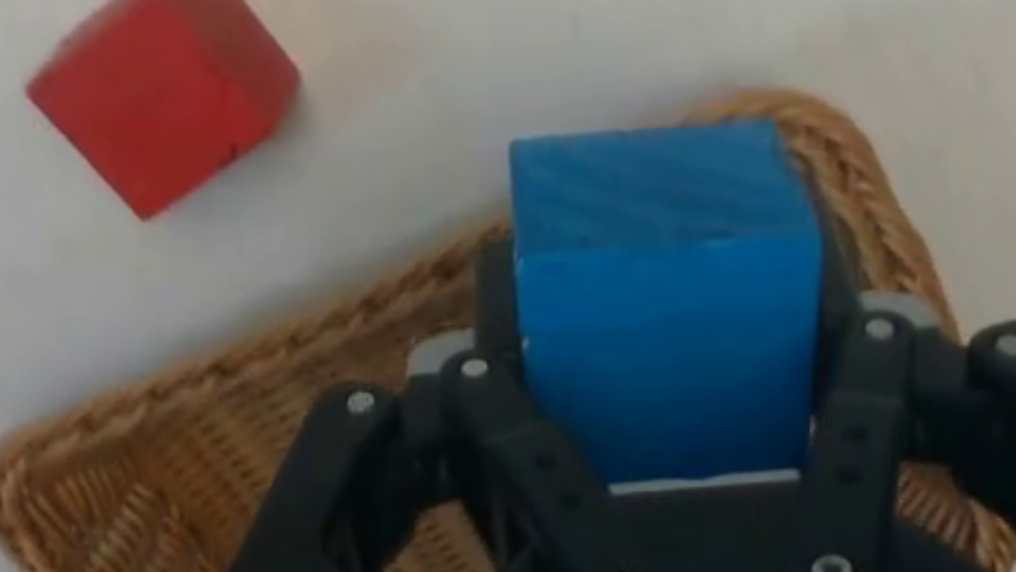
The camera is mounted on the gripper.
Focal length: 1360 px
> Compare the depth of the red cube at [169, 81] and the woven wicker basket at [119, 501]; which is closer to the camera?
red cube
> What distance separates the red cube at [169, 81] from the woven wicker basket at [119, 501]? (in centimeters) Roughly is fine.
16
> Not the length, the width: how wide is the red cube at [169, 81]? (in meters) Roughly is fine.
0.07
